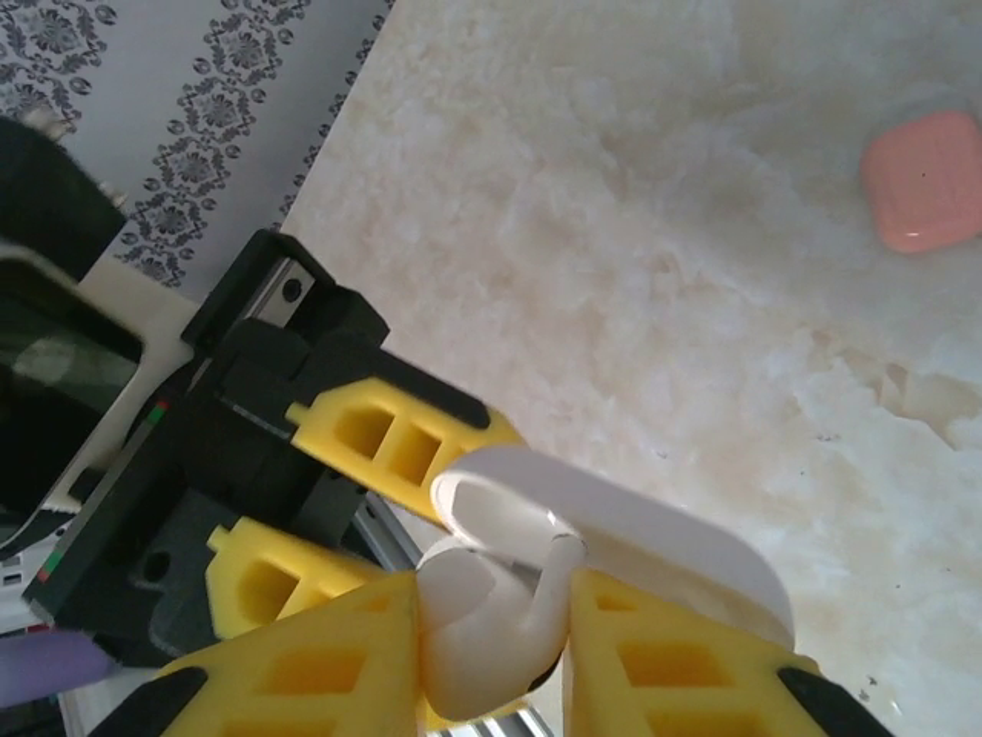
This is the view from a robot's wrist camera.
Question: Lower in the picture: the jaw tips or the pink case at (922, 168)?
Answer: the jaw tips

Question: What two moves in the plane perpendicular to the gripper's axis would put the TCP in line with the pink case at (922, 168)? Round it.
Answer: right: 0.19 m, up: 0.04 m

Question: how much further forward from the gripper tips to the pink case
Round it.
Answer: 0.21 m

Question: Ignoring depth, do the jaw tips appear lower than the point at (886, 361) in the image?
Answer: yes

